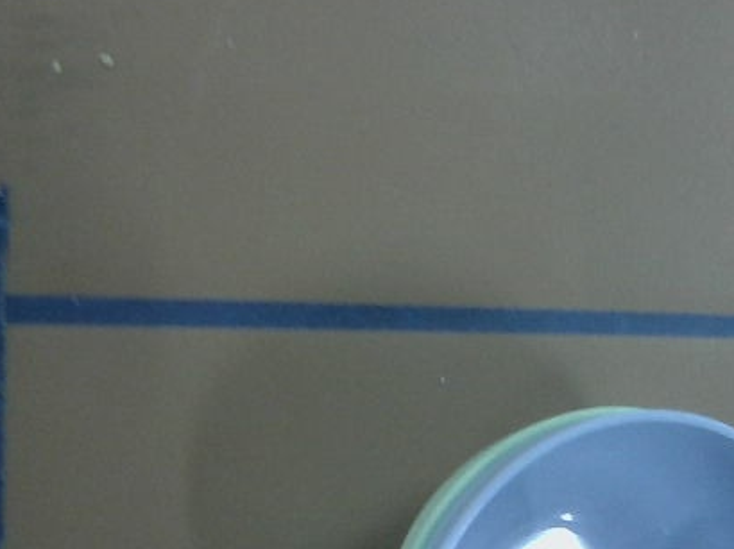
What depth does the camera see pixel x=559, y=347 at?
approximately 12.3 inches

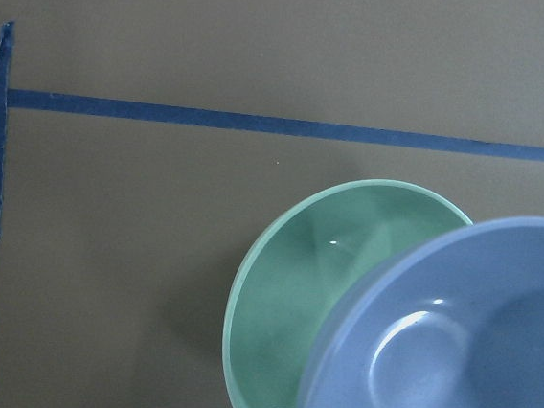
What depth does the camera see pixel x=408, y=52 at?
approximately 11.2 inches

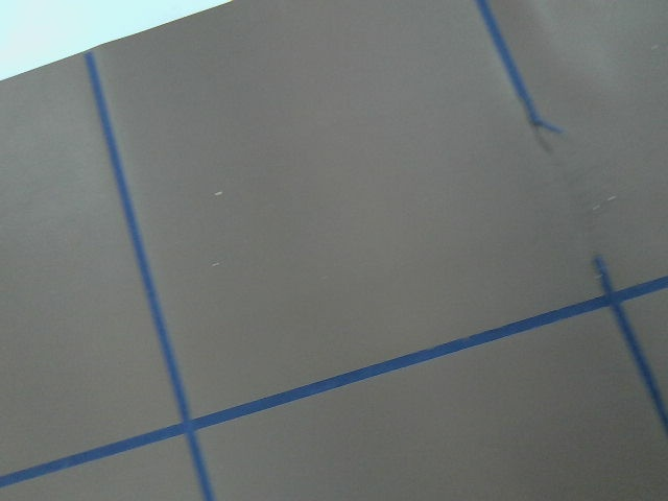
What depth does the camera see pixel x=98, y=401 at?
approximately 17.6 inches

